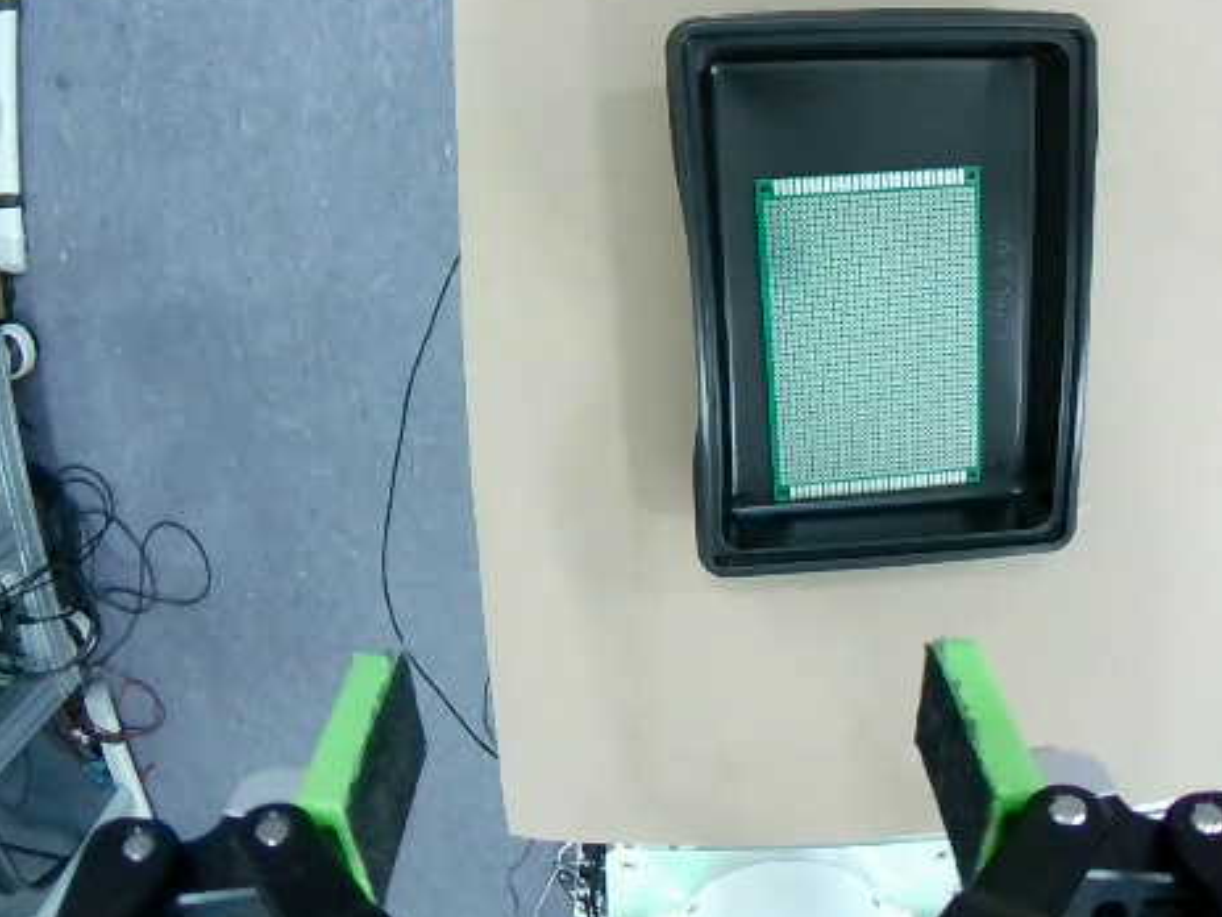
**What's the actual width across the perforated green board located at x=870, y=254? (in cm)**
7.8

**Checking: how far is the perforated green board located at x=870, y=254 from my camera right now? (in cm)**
32.4

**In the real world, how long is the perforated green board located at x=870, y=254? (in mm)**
118

